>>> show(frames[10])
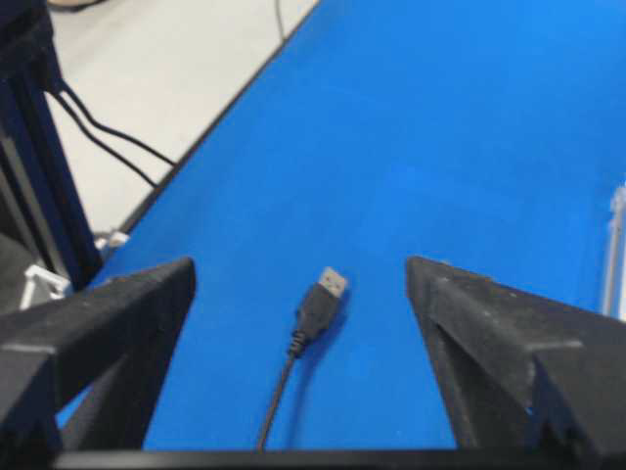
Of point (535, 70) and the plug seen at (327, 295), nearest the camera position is the plug seen at (327, 295).
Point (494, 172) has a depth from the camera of 351 mm.
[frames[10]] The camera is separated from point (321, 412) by 257 mm.
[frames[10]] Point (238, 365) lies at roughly 269 mm from the camera.
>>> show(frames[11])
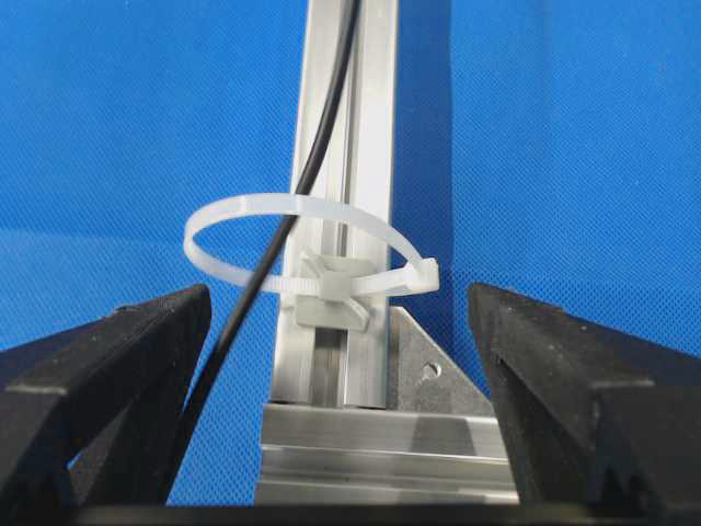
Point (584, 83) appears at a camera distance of 260 mm.
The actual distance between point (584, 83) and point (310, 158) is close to 117 mm.
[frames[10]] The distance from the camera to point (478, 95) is 395 mm.
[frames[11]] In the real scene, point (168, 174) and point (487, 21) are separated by 134 mm, point to point.
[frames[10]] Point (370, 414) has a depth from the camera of 257 mm.
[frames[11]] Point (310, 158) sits 206 mm from the camera.
